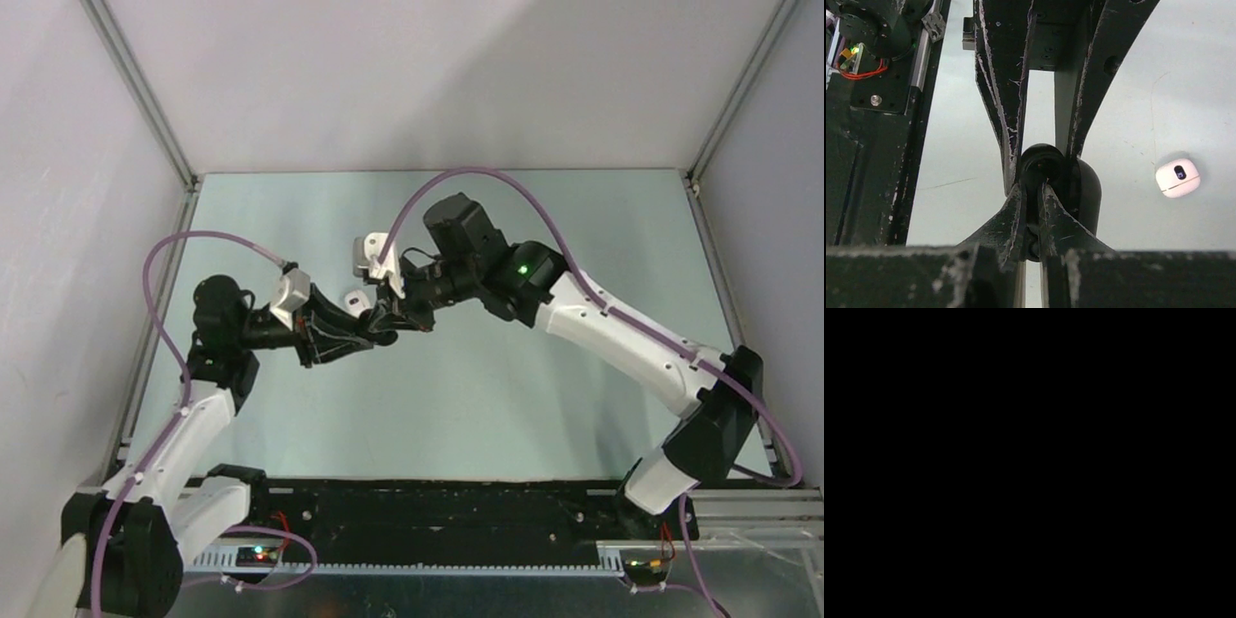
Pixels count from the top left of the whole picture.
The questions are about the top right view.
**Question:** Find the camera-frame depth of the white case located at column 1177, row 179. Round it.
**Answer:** about 41 centimeters

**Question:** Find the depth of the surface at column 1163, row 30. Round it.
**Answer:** about 47 centimeters

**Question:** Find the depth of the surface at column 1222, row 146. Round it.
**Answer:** about 44 centimeters

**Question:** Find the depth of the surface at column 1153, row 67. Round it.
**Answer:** about 46 centimeters

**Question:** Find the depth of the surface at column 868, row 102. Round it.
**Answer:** about 42 centimeters

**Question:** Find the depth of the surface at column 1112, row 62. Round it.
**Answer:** about 14 centimeters

